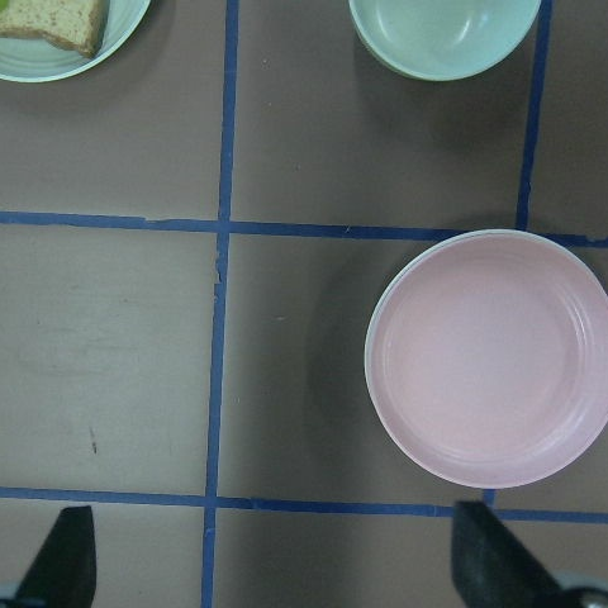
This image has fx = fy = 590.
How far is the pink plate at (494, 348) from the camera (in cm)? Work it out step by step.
Physical span ≈ 20.9 cm
Edges: (437, 245), (551, 472)
Apparent span = √((551 − 437)² + (472 − 245)²) = 254 px
Distance from the camera = focal length × physical span ÷ apparent span = 590 × 20.9 ÷ 254 = 48.5 cm
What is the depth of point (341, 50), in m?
0.463
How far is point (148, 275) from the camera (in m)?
0.491
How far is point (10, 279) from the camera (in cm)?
49.3
